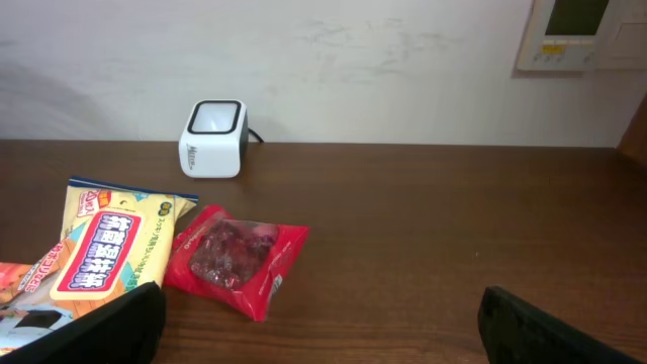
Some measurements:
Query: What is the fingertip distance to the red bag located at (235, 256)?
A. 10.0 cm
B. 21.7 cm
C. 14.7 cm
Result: B.
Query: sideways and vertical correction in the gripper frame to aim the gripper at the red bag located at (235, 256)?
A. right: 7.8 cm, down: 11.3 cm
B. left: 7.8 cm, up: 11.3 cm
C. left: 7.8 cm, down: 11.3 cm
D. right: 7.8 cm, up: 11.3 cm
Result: C.
